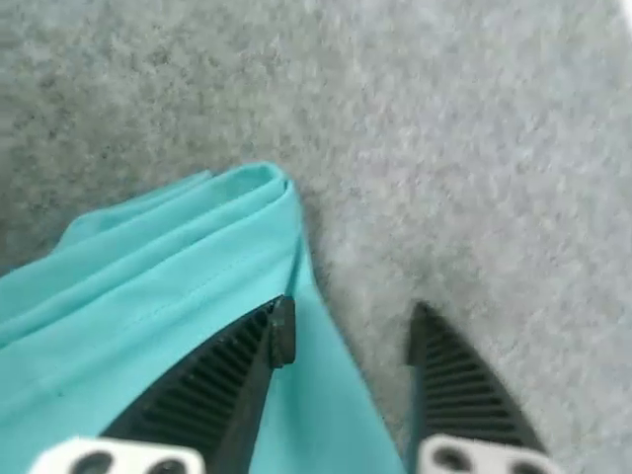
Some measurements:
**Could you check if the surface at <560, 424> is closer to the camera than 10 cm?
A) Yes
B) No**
B

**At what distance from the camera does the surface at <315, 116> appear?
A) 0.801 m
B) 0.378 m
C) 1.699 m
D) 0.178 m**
D

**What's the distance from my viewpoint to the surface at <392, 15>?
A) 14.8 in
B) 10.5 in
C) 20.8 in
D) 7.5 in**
D

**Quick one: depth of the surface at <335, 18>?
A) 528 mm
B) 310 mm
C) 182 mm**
C

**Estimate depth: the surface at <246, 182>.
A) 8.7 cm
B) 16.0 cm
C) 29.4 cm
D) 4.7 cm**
B

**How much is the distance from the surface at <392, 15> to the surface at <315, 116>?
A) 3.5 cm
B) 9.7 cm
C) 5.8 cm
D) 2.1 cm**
C

